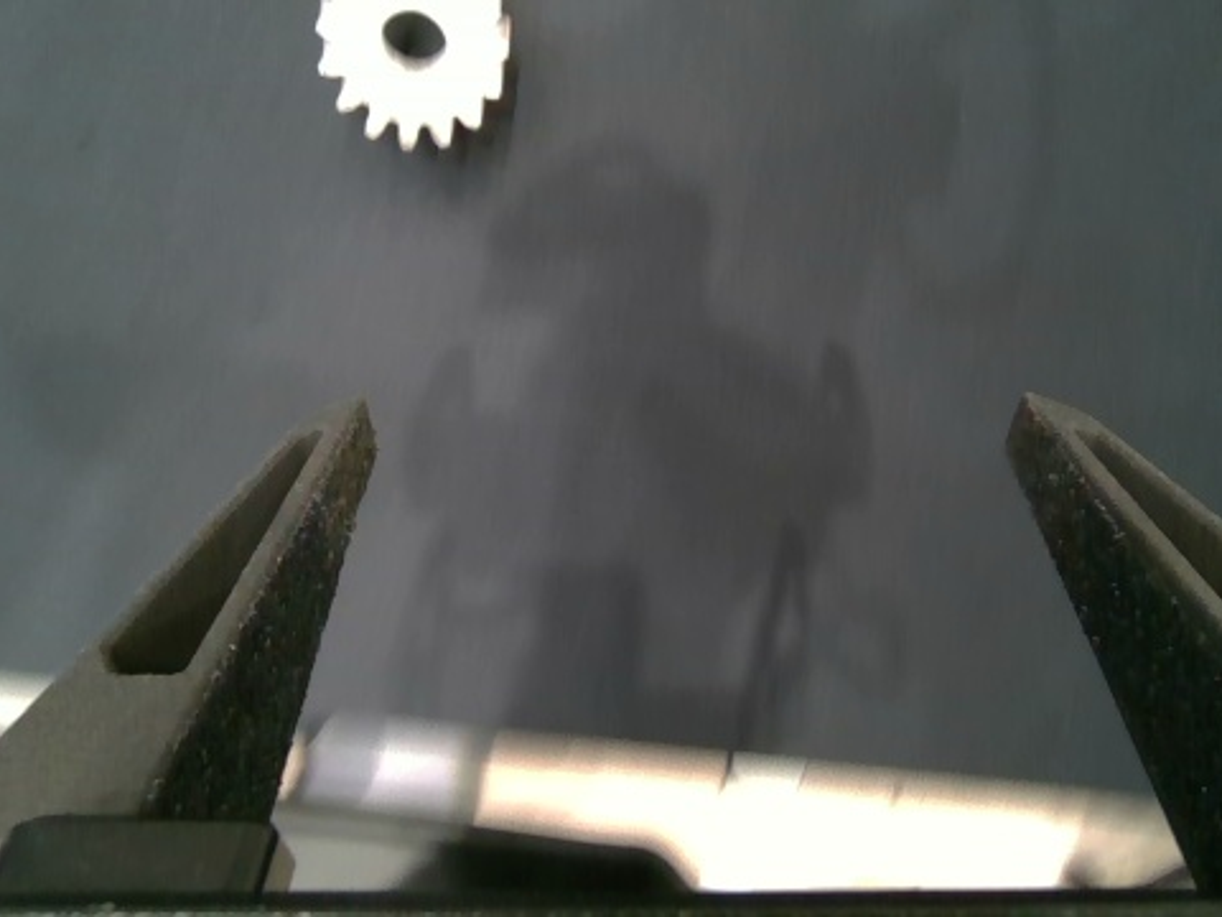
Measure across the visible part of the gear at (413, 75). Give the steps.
Physical size ~ 4.0 cm
Edges: (324, 75), (502, 75)
Size in the image = 502 - 324 = 178 px
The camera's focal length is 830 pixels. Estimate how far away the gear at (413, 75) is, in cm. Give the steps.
Depth = focal length * physical size / size in the image = 830 * 4.0 / 178 = 18.7 cm
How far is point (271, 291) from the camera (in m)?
0.222
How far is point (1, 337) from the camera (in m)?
0.224
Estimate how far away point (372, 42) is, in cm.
18.5
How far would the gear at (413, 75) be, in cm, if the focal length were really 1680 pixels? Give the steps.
Depth = focal length * physical size / size in the image = 1680 * 4.0 / 178 = 37.8 cm
